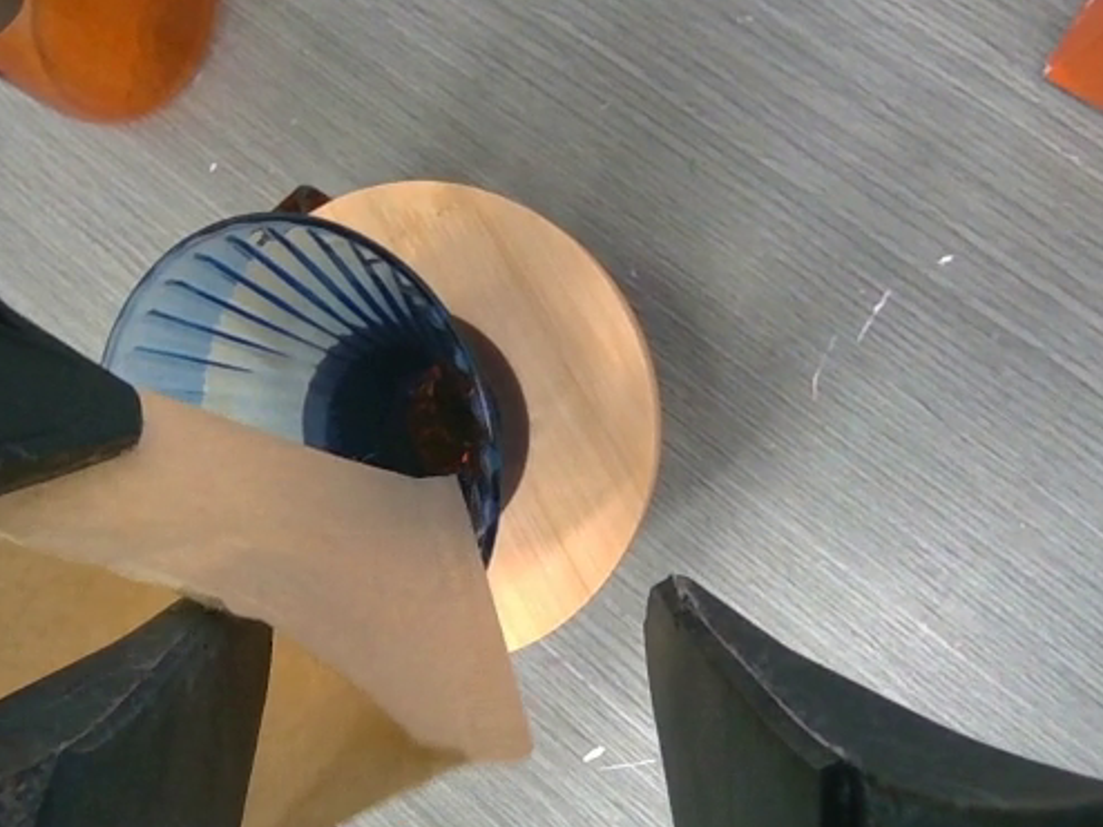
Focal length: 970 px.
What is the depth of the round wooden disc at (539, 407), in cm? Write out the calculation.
Actual size: about 10.0 cm
Edge pixels: (440, 184), (611, 570)
Size in the image = sqrt((611 - 440)^2 + (570 - 184)^2) = 422 px
Distance from the camera = focal length * actual size / size in the image = 970 * 10.0 / 422 = 23.0 cm
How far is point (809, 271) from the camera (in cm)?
29.4
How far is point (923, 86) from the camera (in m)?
0.28
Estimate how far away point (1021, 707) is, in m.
0.29
